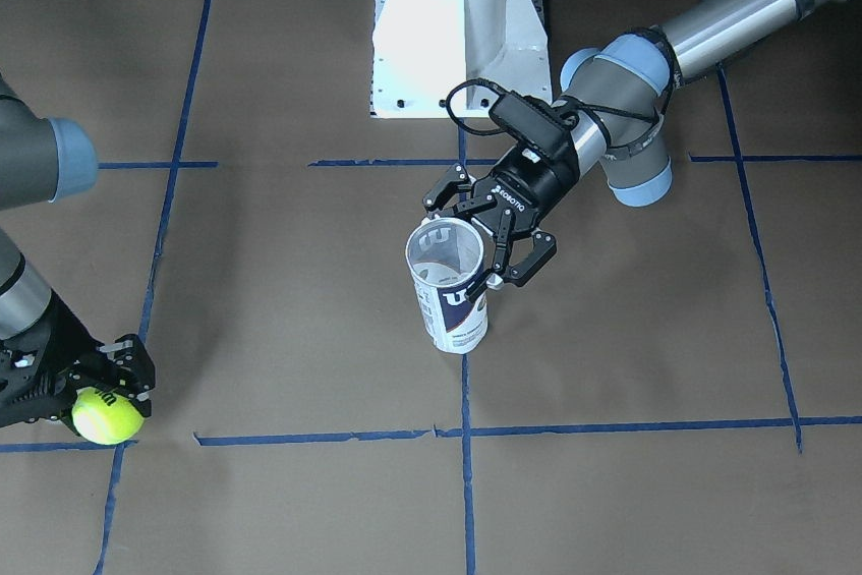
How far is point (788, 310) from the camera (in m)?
0.922
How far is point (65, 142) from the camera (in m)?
0.666
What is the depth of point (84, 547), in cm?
76.4
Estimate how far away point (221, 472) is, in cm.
80.7
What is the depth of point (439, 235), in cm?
73.2
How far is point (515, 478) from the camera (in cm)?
81.5
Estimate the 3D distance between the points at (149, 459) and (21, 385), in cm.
26.3
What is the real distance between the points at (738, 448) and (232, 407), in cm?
60.6
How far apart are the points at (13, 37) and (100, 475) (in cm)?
72.6
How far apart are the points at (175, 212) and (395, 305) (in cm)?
32.8
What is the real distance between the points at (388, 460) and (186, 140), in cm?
55.5
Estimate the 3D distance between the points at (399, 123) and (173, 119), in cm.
32.1
